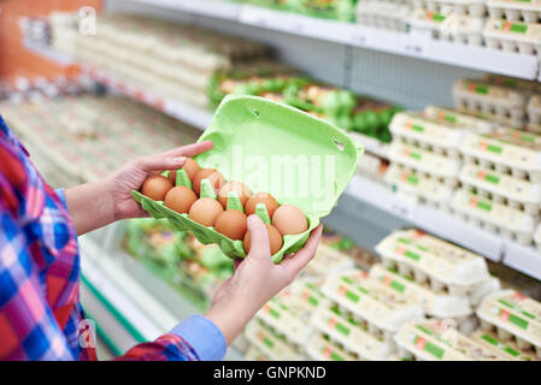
As the crow flies, the green egg carton at (256,158) to the brown egg at (271,240) is 19.1 cm.
End to end, the green egg carton at (256,158) spans about 31.6 cm.
Edge to edge, the green egg carton at (256,158) spans 22.1 cm.
In camera coordinates, the brown egg at (271,240) has a depth of 107.8 cm.
The physical width of the brown egg at (271,240) comes out to 4.9 cm.
